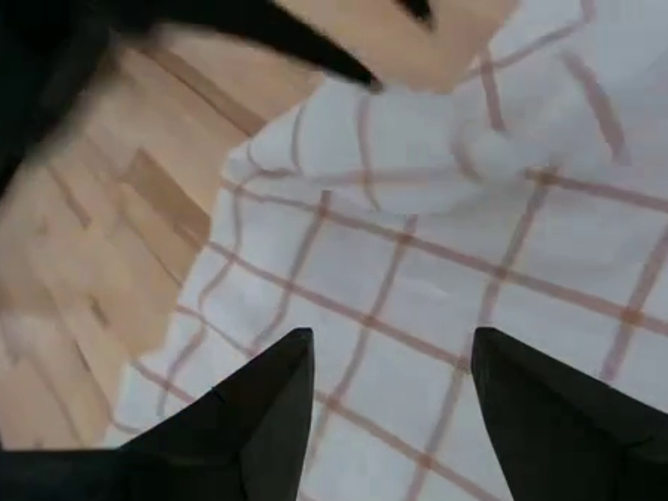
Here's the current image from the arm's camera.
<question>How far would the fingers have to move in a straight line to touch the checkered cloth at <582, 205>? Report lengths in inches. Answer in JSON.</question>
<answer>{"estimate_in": 6.9}</answer>
